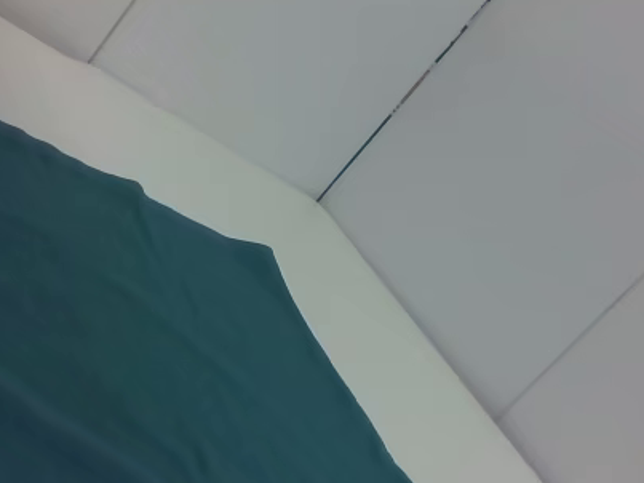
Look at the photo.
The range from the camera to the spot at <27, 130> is 74 cm.
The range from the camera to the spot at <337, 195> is 129 cm.
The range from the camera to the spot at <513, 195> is 113 cm.
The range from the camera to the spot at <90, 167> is 75 cm.
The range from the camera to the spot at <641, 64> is 109 cm.
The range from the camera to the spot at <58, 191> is 67 cm.
